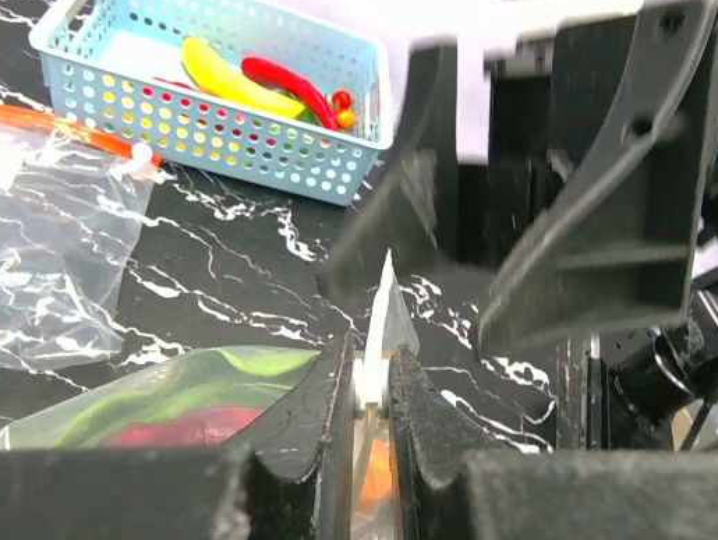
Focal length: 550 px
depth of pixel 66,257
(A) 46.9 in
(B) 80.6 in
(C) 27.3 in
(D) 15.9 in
D

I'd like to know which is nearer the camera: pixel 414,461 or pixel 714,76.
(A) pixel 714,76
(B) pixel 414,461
B

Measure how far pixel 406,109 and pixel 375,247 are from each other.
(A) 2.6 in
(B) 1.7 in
A

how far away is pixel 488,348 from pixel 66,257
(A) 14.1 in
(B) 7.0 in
A

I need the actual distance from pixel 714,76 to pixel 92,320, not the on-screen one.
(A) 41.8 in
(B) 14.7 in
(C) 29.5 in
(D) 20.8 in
B

